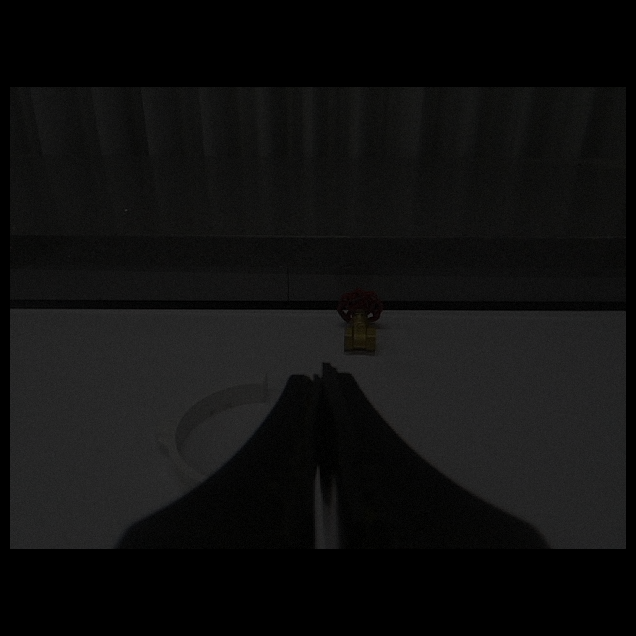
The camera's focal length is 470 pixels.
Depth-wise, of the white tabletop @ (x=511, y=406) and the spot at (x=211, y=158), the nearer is the white tabletop @ (x=511, y=406).
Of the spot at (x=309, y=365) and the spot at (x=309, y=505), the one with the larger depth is the spot at (x=309, y=365).
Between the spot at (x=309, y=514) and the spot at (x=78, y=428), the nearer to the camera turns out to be the spot at (x=309, y=514).
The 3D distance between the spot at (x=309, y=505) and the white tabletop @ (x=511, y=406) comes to 39.1 centimeters.
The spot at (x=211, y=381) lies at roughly 45.5 centimeters from the camera.
